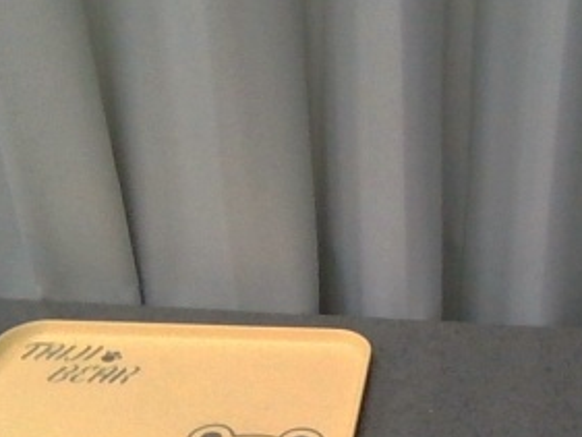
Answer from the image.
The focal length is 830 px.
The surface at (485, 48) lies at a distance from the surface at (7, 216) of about 437 mm.
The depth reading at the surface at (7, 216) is 773 mm.
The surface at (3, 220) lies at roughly 778 mm from the camera.
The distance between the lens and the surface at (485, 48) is 662 mm.
